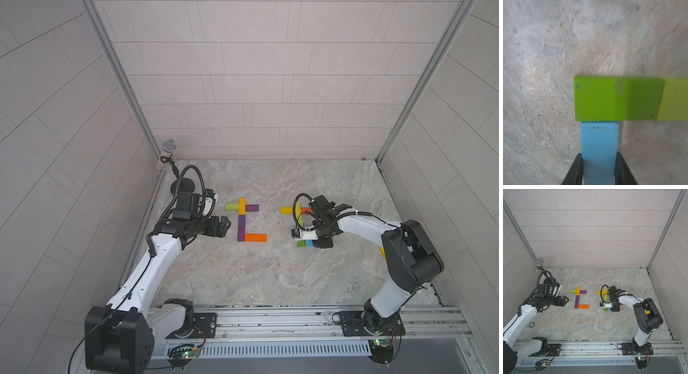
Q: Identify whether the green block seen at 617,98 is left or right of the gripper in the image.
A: right
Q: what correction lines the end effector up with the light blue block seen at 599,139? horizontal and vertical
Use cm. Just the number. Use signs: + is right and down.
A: +0, -3
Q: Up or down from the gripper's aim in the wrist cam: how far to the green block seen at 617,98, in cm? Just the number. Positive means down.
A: -6
